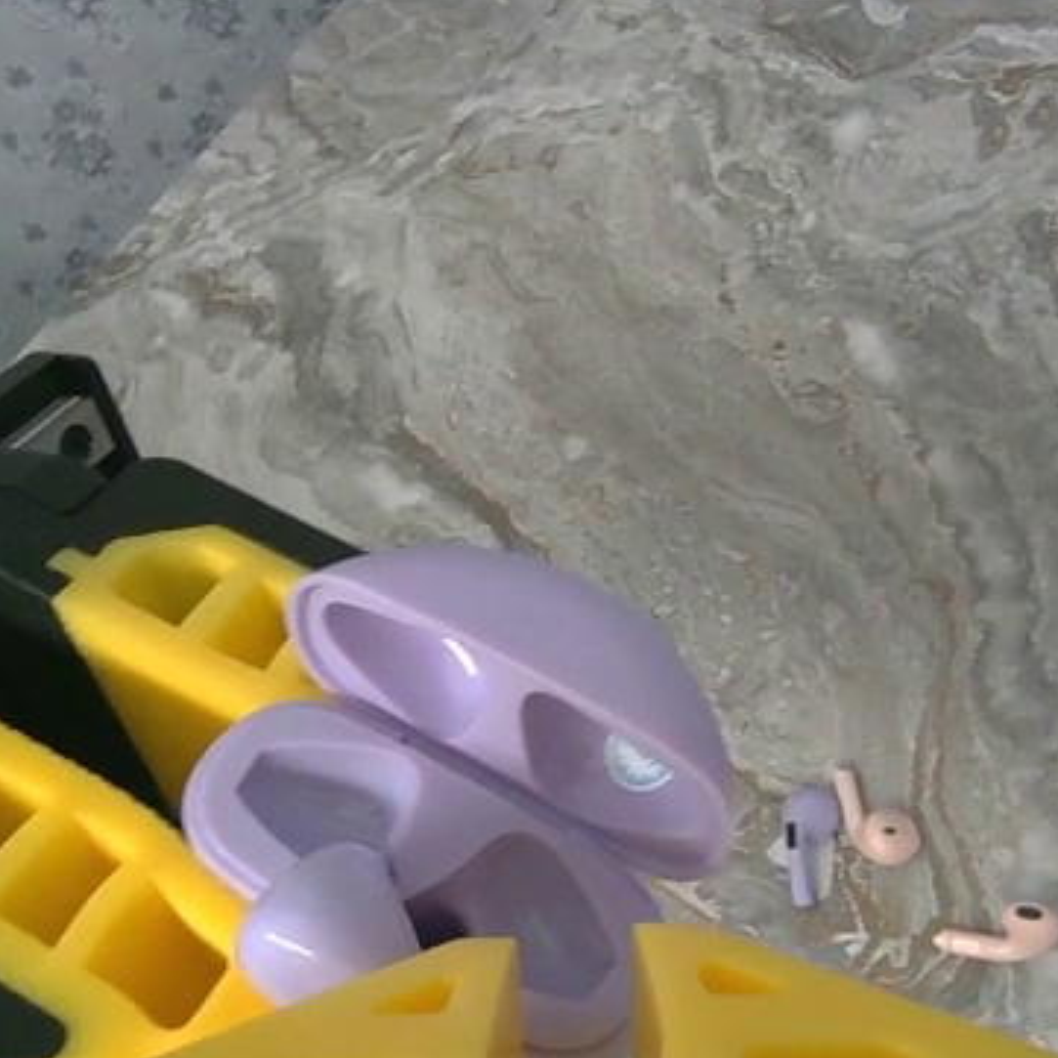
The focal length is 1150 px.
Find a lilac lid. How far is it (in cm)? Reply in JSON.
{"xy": [502, 657], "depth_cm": 9.9}
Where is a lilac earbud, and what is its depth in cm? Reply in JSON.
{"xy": [813, 813], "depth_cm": 32.9}
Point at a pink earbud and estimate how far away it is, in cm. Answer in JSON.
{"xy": [886, 839], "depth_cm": 31.6}
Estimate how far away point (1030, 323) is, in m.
0.384
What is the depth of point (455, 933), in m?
0.101
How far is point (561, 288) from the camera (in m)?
0.484
